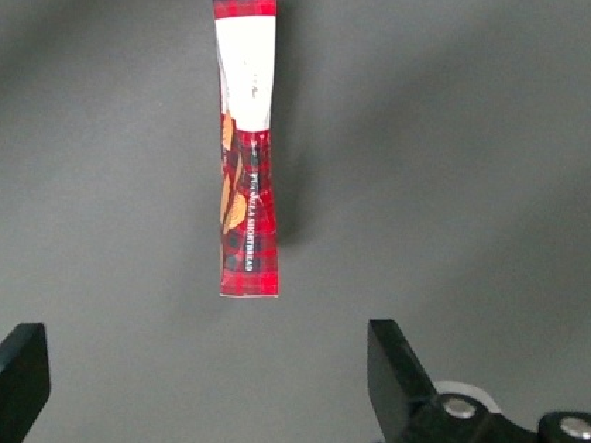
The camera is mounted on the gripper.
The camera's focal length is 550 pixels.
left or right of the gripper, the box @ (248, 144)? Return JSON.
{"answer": "right"}

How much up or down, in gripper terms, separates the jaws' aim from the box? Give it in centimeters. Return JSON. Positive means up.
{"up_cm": 2.4}

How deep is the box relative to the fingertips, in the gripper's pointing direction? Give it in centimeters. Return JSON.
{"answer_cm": 20.0}

